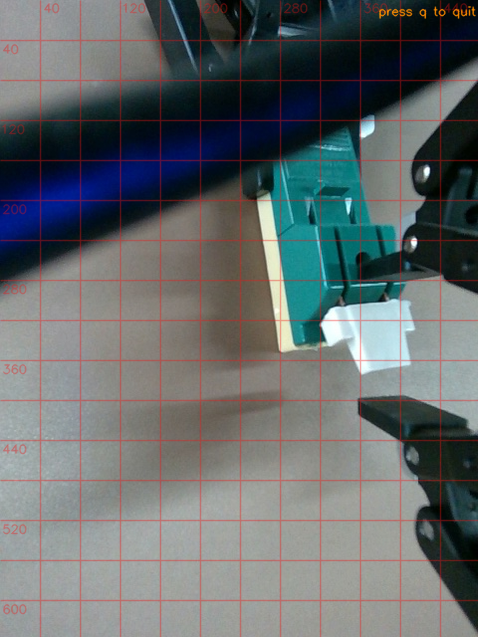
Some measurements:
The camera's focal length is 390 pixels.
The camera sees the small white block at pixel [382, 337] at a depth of 6 in.
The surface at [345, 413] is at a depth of 8 in.
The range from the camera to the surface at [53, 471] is 6 in.
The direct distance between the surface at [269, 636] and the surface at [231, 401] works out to 4 in.
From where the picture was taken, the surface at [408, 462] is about 5 in away.
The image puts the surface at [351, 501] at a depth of 7 in.
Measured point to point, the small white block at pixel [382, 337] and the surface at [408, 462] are 2 in apart.
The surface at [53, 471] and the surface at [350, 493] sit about 5 in from each other.
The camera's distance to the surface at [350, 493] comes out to 7 in.
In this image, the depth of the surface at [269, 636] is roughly 6 in.
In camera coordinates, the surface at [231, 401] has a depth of 7 in.
